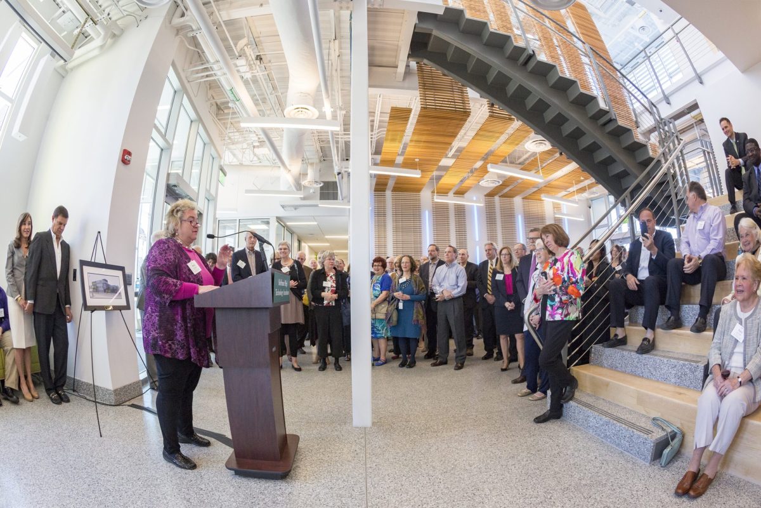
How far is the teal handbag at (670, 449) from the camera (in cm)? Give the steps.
Opposite edges: (655, 416), (664, 467)
True span ≈ 28.2 cm
Span in the image = √((664 − 655)² + (467 − 416)²) = 52 px
Focal length ≈ 360 px
Depth = focal length × true span ÷ span in the image = 360 × 28.2 ÷ 52 = 195.2 cm
